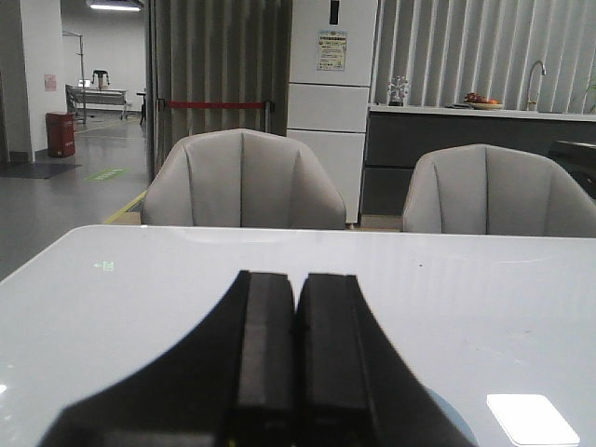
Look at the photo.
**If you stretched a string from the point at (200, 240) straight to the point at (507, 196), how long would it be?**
Estimated: 0.762 meters.

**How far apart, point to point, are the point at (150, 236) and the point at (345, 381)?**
Best guess: 0.820 meters.

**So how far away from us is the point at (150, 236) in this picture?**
Somewhere near 0.846 meters.

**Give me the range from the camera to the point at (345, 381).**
Its depth is about 0.076 meters.

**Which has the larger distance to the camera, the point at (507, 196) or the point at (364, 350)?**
Farther: the point at (507, 196)

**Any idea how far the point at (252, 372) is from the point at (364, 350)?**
Looks like 0.021 meters.

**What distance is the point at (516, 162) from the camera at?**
That's 1.149 meters.

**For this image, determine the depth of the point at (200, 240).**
It's roughly 0.839 meters from the lens.

